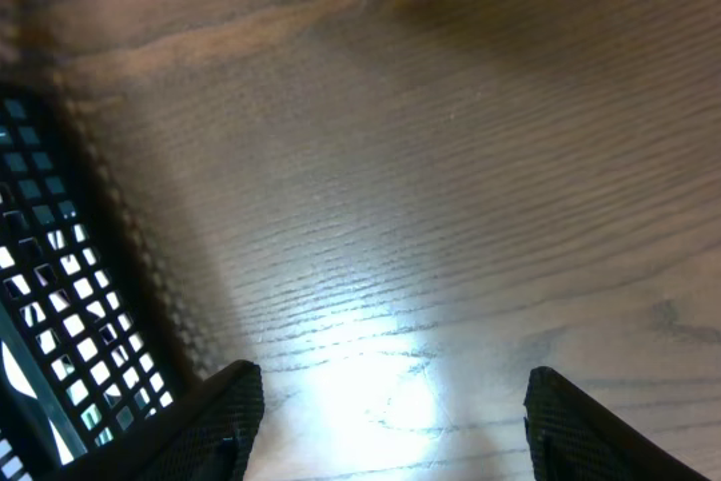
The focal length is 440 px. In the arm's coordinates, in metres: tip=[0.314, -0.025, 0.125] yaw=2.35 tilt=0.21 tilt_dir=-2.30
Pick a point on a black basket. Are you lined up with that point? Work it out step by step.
Black basket: pixel (58, 289)
Where the gripper would land: (396, 249)
Gap right in the picture ~ -0.144 m
Gap up in the picture ~ -0.007 m
Picture right, in the arm's axes = (cos(yaw), sin(yaw)) = (cos(2.35), sin(2.35)) = (-0.703, 0.711)
Picture up, in the arm's axes = (-sin(yaw), cos(yaw)) = (-0.711, -0.703)
Move = gap right * picture right + gap up * picture up = -0.144 * (-0.703, 0.711) + (-0.007) * (-0.711, -0.703) = (0.106, -0.097) m
Target = tip + move = (0.314, -0.025) + (0.106, -0.097) = (0.420, -0.122) m
Length of the move = sqrt(0.106**2 + (-0.097)**2) = 0.144 m
Lined up (within 0.02 m)? 0.144 >= 0.02, so no
